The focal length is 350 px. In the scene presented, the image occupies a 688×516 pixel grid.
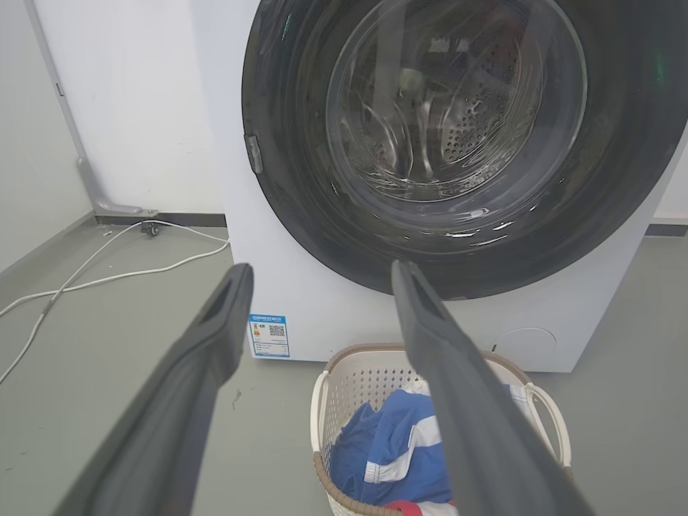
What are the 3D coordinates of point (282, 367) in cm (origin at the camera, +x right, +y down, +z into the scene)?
(-12.5, 21.9, 70.8)

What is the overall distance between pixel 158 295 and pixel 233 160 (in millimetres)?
600

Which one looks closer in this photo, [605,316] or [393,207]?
[393,207]

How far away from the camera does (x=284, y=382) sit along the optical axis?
0.679 m

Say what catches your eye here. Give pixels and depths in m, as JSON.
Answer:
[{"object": "door", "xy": [469, 137], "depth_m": 0.472}]

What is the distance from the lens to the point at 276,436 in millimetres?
590

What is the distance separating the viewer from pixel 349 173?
490 millimetres

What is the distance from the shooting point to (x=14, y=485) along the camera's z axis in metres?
0.513

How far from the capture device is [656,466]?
21.12 inches

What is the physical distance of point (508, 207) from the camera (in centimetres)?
48.1

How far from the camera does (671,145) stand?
0.371 meters

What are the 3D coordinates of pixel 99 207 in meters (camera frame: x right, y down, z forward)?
(-0.825, -0.170, 1.153)

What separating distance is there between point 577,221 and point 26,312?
3.866 feet

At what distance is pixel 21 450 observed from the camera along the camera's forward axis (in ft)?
1.839

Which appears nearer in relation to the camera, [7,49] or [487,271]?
[487,271]

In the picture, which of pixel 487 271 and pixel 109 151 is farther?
pixel 109 151

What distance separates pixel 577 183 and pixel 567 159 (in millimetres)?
31

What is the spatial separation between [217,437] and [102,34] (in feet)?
3.456
